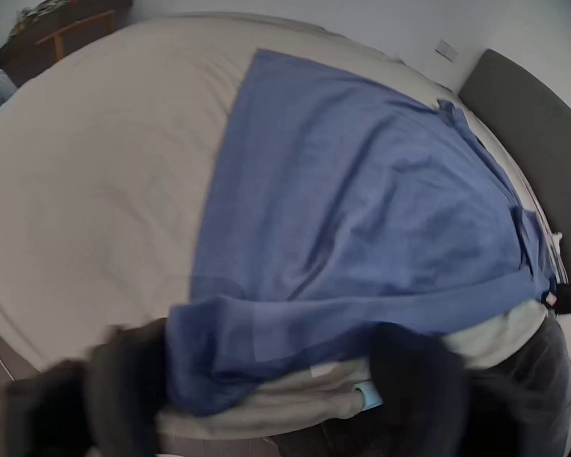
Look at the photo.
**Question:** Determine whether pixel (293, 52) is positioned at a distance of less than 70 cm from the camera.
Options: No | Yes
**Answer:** Yes

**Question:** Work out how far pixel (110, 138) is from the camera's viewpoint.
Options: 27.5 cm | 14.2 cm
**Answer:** 14.2 cm

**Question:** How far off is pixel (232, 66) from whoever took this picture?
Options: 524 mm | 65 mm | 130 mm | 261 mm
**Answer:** 261 mm

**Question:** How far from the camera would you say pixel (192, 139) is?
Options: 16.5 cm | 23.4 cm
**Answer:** 16.5 cm

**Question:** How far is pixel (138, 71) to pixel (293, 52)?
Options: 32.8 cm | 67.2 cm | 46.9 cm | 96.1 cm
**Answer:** 32.8 cm

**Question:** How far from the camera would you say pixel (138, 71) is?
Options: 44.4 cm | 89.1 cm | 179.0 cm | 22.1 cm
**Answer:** 22.1 cm

